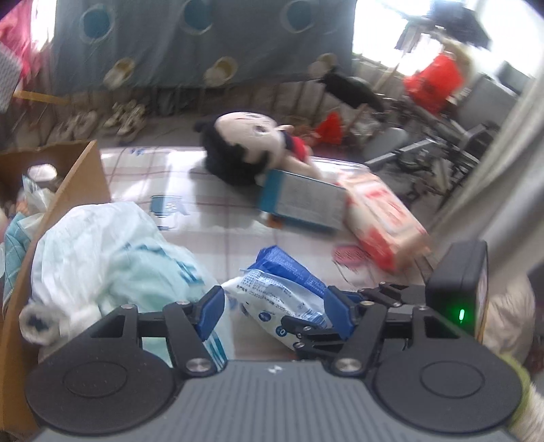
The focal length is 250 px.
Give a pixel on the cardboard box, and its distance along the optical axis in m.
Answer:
[82, 177], 0.259 m

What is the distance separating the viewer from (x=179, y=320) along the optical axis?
0.084 metres

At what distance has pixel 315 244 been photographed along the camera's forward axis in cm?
39.1

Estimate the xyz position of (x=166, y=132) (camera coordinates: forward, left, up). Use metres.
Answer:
(1.245, 0.594, 0.548)

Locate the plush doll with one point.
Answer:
[250, 150]

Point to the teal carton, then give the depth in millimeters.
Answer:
(303, 204), 395 millimeters

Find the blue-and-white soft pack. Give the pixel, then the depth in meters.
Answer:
[282, 286], 0.255 meters

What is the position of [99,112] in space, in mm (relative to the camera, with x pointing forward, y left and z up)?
(1208, 1112, 764)

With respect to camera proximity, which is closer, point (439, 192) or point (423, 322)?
point (423, 322)

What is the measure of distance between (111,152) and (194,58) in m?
1.017

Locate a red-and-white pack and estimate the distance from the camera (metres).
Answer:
(384,221), 0.386 metres

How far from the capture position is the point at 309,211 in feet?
1.301

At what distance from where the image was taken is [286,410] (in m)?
0.045

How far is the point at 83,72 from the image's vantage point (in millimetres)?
942

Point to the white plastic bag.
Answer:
(112, 248)

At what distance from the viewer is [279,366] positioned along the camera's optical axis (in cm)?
6.0

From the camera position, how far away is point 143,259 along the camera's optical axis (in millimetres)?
180

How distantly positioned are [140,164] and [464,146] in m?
1.192

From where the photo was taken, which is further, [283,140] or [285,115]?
[285,115]

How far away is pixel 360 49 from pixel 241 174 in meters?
1.470

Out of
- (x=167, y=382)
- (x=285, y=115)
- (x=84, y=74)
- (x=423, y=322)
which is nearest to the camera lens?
(x=167, y=382)

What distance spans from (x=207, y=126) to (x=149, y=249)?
0.278 metres

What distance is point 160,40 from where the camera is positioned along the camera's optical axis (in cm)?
96.6
